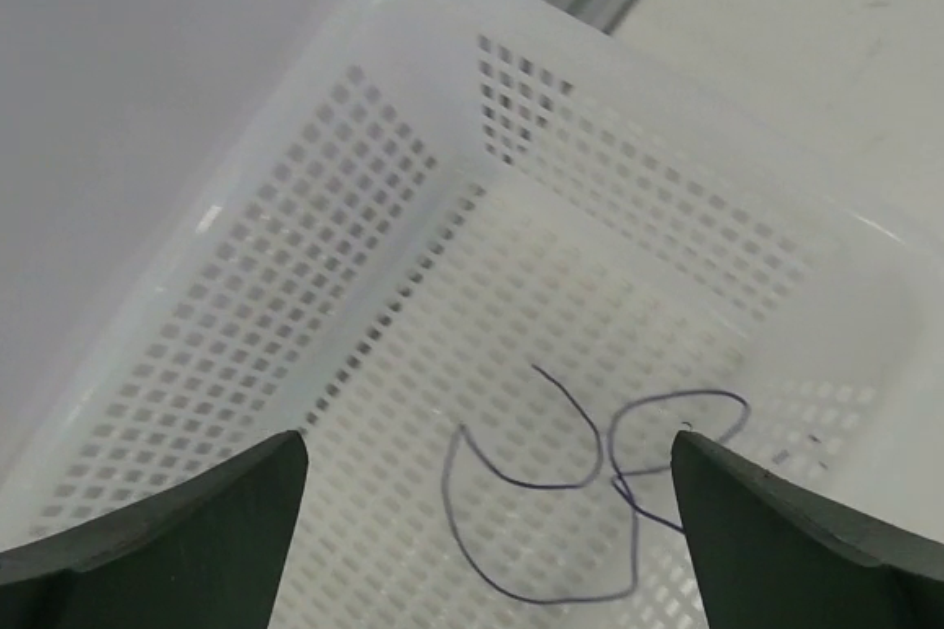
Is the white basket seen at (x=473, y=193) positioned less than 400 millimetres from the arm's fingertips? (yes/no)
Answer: yes
